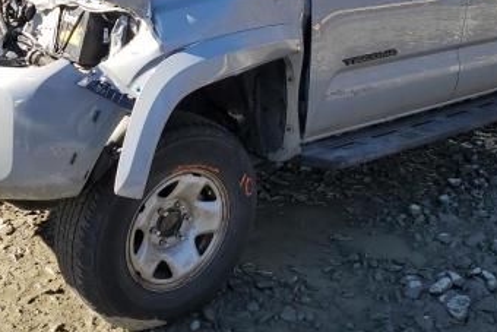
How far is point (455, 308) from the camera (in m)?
3.71
